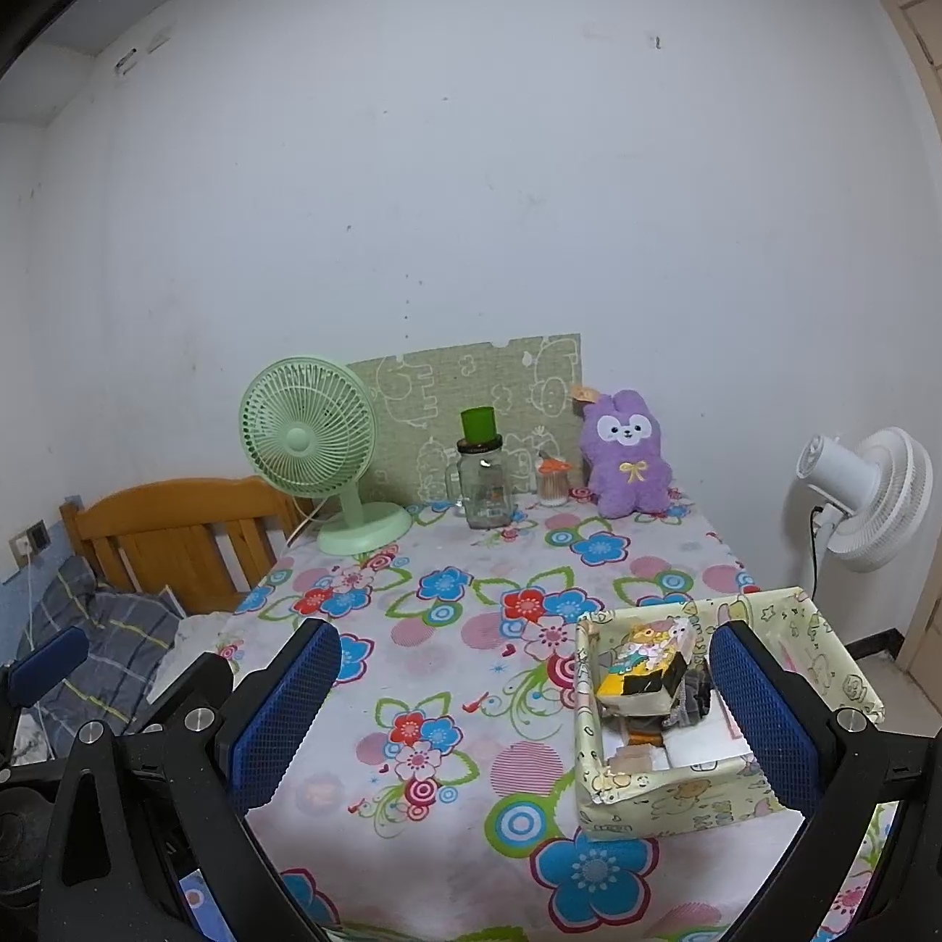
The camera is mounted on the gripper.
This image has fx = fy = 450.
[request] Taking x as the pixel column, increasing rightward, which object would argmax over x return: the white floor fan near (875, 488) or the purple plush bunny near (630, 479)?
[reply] the white floor fan
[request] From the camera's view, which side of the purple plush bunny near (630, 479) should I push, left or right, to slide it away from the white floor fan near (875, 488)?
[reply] right
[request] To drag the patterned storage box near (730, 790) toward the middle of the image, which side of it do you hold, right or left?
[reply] left
